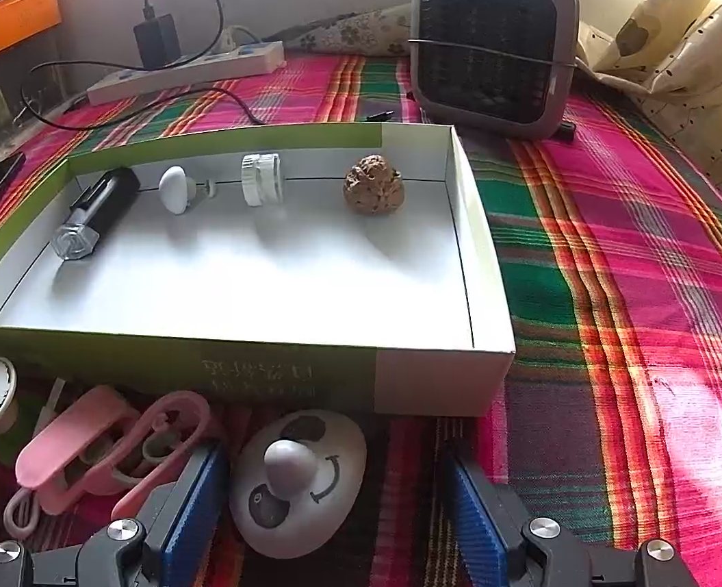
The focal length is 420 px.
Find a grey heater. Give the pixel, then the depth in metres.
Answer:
(493, 61), 0.245 metres

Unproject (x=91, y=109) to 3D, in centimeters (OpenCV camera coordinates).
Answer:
(-33.2, -24.5, 41.9)

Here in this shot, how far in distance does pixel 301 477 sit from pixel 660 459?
0.411 feet

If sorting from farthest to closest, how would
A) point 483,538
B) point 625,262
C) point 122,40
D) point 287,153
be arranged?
point 122,40 → point 287,153 → point 625,262 → point 483,538

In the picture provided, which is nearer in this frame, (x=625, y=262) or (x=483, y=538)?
(x=483, y=538)

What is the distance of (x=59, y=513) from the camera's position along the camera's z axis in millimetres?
96

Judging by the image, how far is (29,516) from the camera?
93mm

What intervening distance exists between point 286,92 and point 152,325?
11.22 inches

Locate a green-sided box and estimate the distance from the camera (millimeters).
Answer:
[168, 351], 113 millimeters

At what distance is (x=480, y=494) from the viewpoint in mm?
86

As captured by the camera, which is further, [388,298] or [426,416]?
[388,298]

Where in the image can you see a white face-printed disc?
(298,492)

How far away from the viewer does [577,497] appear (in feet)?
0.36

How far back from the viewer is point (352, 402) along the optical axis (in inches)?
4.95

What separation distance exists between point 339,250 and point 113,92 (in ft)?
1.47

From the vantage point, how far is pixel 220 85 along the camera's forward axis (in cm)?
39.3

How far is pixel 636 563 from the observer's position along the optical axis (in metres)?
0.06

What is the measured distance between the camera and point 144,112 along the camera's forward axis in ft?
1.19

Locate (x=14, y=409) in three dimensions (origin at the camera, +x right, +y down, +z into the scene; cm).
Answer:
(-12.2, 3.8, 10.7)

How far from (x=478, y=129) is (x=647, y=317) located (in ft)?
0.61
